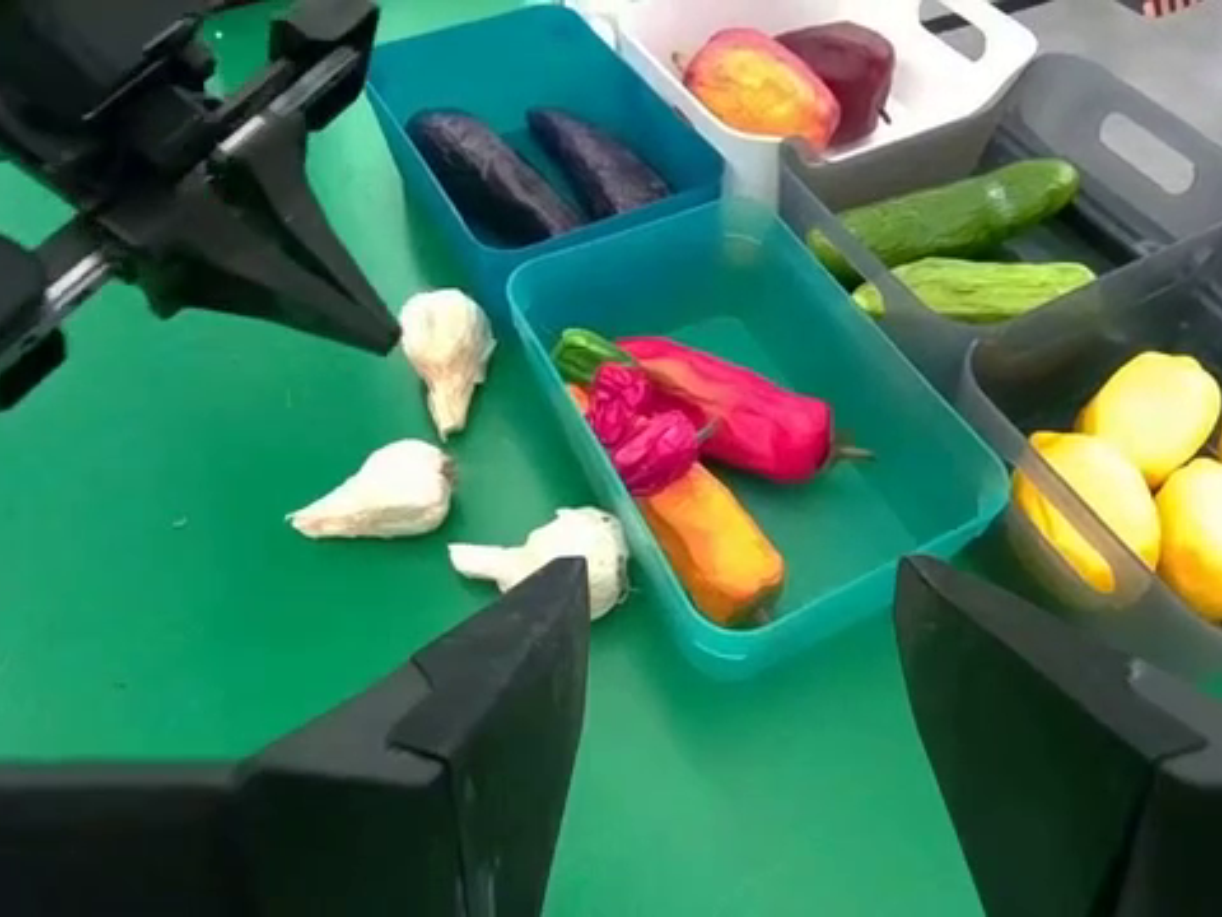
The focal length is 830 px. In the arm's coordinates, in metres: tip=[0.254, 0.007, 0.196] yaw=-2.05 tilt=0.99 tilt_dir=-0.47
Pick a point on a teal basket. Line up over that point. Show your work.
Teal basket: pixel (940, 497)
Where the gripper would land: (713, 875)
Offset right in the picture: about 0.093 m
Offset up in the picture: about 0.129 m
Picture right, in the arm's axes = (cos(yaw), sin(yaw)) = (cos(-2.05), sin(-2.05)) = (-0.461, -0.887)
Picture up, in the arm's axes = (-sin(yaw), cos(yaw)) = (0.887, -0.461)
Move = offset right * picture right + offset up * picture up = 0.093 * (-0.461, -0.887) + 0.129 * (0.887, -0.461) = (0.072, -0.142) m
Target = tip + move = (0.254, 0.007) + (0.072, -0.142) = (0.326, -0.135) m
Length of the move = sqrt(0.072^2 + (-0.142)^2) = 0.159 m
Already lined up (within 0.02 m)? 0.159 >= 0.02, so no
